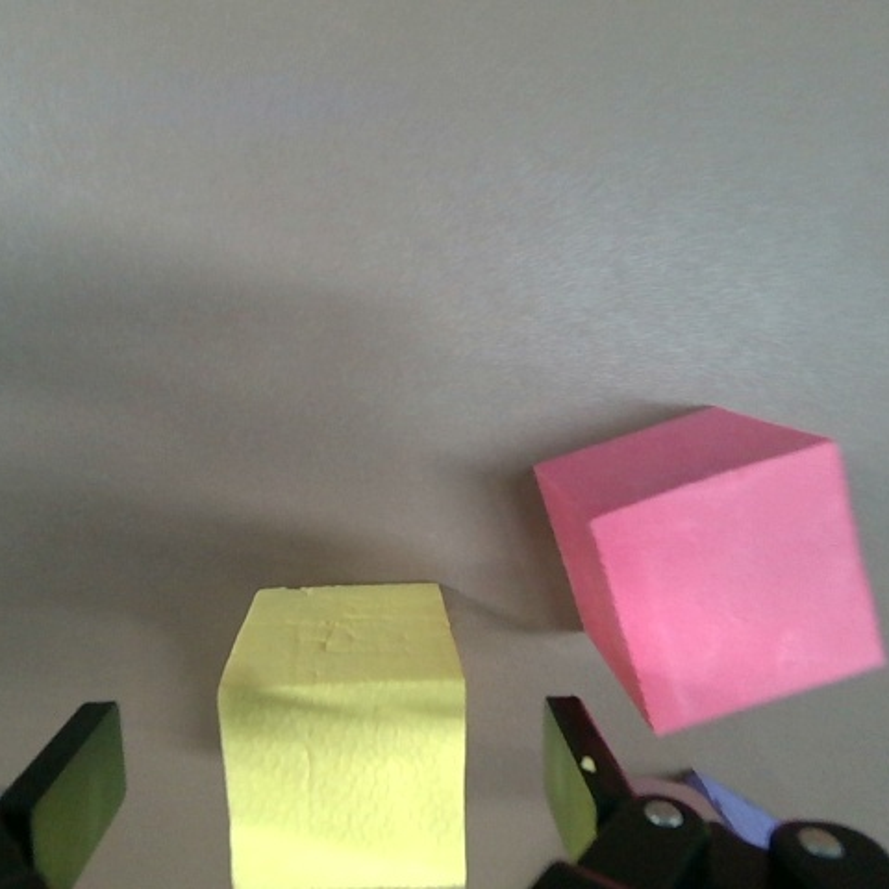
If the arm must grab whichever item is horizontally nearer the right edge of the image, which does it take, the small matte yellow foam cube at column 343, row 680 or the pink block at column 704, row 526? The pink block
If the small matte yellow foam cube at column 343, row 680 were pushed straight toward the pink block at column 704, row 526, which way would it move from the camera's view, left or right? Right
